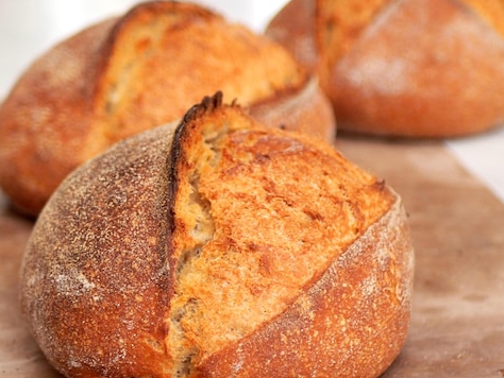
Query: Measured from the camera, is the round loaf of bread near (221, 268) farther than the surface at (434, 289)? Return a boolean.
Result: False
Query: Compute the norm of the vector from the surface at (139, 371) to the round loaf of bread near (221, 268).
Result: 6.7 centimeters.
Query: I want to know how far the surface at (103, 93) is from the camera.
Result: 104.7 centimeters.
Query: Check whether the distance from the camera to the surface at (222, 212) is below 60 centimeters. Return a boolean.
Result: False
